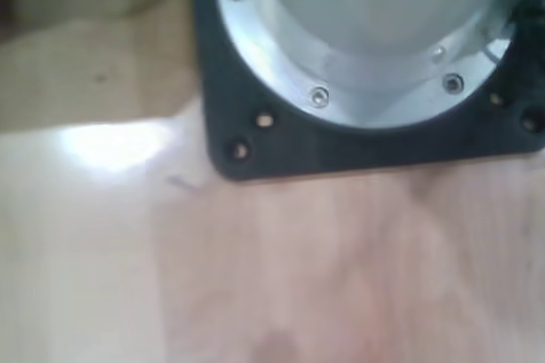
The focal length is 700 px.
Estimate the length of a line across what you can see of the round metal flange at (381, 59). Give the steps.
True size ~ 10.4 cm
Edge pixels: (230, 36), (489, 76)
Size in the image = sqrt((489 - 230)**2 + (76 - 36)**2) = 262 px
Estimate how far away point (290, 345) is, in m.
0.282
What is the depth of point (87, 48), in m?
0.291
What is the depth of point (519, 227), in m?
0.292
